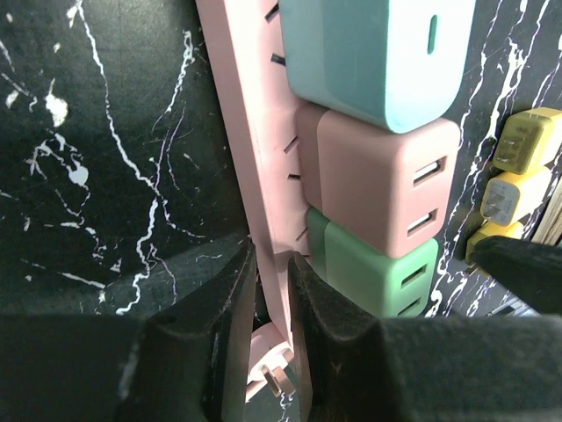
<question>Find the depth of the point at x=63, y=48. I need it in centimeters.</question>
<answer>9.8 cm</answer>
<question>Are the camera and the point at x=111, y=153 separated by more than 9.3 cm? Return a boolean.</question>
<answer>true</answer>
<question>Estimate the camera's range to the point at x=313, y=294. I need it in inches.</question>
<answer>3.7 in</answer>
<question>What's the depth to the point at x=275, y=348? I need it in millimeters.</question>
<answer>193 mm</answer>
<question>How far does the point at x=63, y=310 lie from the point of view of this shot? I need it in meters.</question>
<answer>0.136 m</answer>
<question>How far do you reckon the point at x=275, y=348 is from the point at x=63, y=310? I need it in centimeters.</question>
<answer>10.9 cm</answer>
